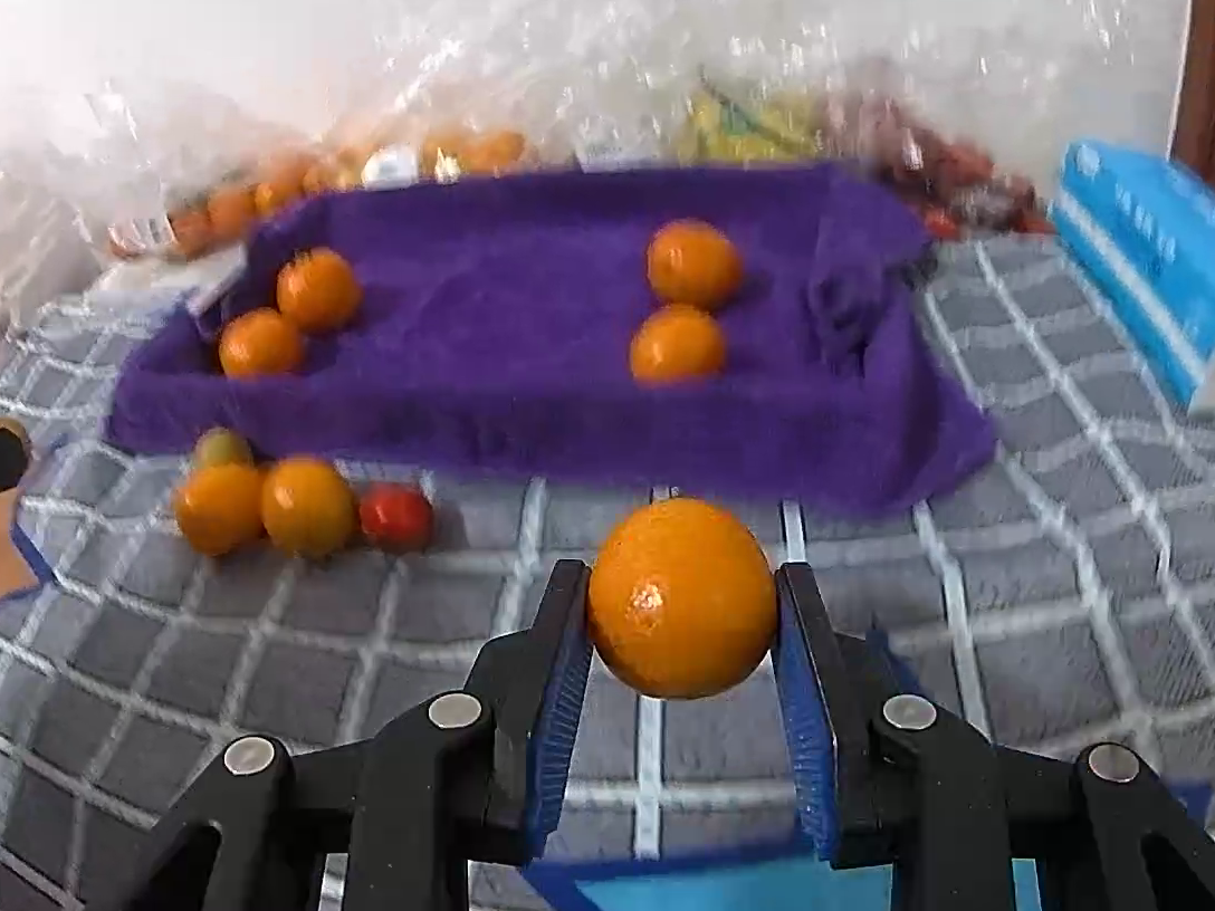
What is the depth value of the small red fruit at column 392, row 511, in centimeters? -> 20.6
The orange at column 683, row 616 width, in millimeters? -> 30
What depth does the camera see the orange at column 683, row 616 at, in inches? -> 3.9
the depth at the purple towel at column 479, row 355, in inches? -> 11.6
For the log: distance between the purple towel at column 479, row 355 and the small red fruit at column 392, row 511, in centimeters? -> 10.4
